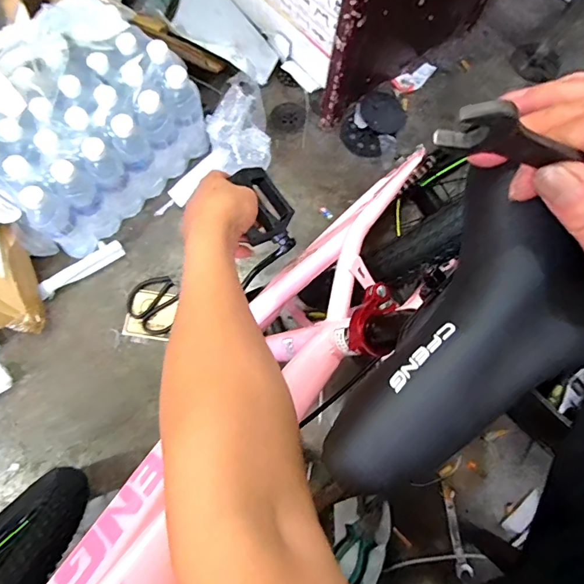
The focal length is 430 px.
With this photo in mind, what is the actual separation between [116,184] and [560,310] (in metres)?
0.72

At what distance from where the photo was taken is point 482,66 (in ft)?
3.42

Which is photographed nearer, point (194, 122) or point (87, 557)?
point (87, 557)

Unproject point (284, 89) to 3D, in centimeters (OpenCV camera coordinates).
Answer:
(-2.0, -45.7, 99.0)

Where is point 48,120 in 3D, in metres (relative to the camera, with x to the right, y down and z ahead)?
(-0.395, -0.276, 0.676)

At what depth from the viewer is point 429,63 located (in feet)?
3.40

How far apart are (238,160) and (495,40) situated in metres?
0.72

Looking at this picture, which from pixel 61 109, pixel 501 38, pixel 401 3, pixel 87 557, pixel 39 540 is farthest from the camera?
pixel 501 38

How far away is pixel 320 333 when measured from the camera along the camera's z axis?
380 mm

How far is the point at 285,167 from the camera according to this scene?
36.46 inches

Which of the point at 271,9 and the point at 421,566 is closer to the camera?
the point at 421,566

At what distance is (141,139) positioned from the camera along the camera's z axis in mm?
744

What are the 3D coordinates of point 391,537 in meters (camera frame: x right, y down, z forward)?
(0.164, 0.410, 0.727)

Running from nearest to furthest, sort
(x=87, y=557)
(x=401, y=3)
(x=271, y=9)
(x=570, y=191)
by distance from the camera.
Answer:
(x=570, y=191) < (x=87, y=557) < (x=401, y=3) < (x=271, y=9)

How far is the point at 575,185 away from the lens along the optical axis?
0.19 metres

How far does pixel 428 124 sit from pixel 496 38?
316 millimetres

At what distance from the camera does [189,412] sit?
233 millimetres

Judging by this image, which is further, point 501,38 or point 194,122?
point 501,38

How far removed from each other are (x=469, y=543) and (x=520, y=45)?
1.07 m

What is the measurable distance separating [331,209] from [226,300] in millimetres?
649

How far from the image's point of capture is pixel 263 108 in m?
0.94

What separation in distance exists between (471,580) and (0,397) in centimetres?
87.6

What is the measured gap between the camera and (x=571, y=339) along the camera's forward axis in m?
0.23
